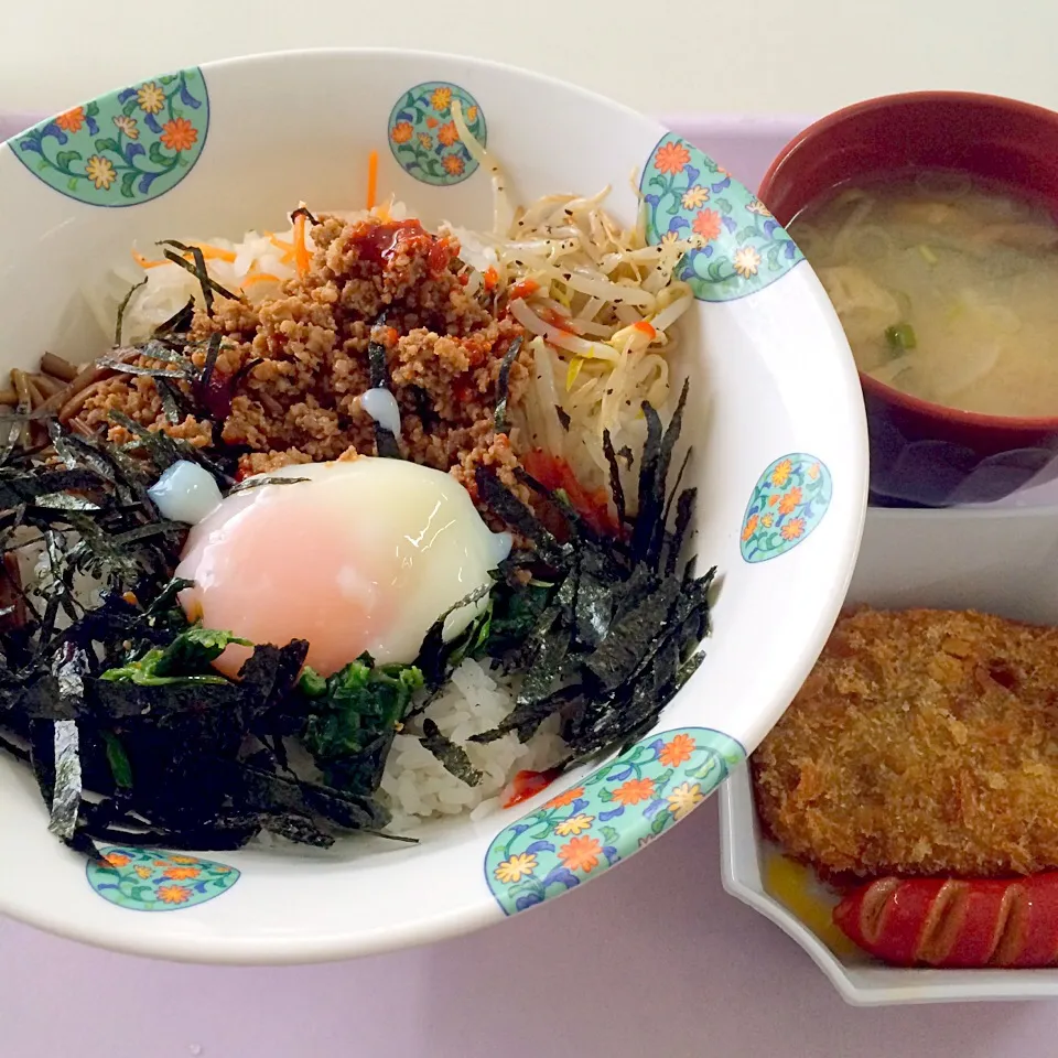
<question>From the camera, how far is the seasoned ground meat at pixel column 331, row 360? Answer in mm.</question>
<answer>284 millimeters.</answer>
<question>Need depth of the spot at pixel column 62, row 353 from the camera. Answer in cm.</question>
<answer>29.9 centimeters.</answer>
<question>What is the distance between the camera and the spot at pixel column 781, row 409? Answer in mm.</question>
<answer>258 millimeters.</answer>
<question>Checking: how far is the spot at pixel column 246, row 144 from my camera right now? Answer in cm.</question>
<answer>30.1 centimeters.</answer>
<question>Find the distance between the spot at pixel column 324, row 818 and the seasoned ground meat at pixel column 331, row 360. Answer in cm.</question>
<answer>8.8 centimeters.</answer>
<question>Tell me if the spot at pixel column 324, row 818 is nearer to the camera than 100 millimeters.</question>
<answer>No.</answer>
